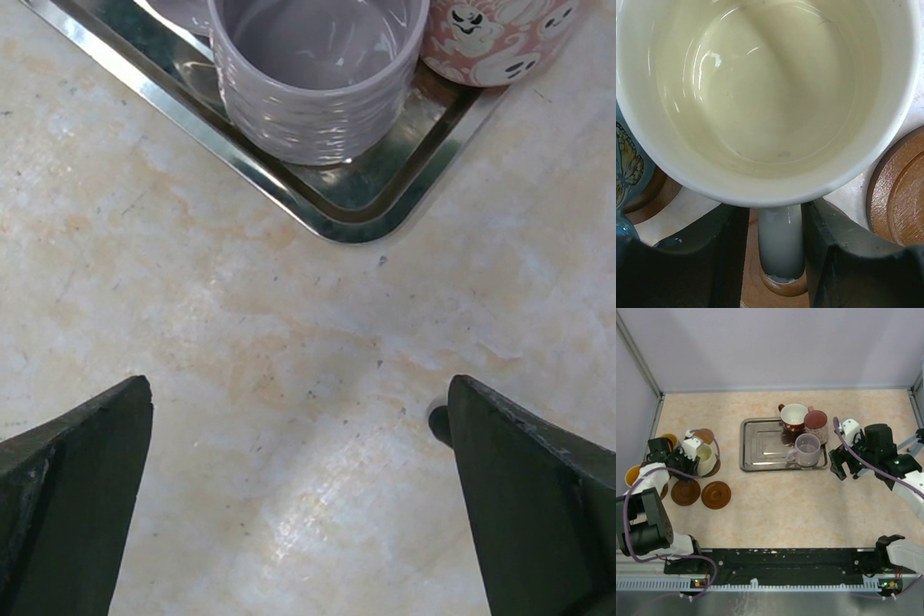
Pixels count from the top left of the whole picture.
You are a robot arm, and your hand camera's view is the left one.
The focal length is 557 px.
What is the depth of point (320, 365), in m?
0.31
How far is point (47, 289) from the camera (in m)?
0.30
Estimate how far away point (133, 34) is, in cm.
30.3
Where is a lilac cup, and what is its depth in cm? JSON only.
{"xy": [315, 64], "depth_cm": 30.5}
